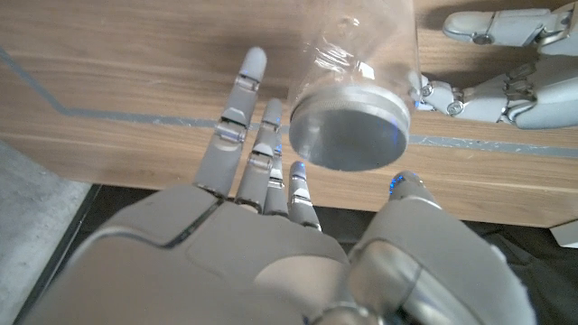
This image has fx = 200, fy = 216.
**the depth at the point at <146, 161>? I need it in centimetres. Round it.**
35 cm.

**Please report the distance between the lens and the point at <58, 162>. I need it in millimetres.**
372 mm.

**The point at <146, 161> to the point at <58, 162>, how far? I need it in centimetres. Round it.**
18 cm.

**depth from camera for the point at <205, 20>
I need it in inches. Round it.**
7 in.

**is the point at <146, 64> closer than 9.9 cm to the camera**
No.

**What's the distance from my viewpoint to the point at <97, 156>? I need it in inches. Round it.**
14 in.

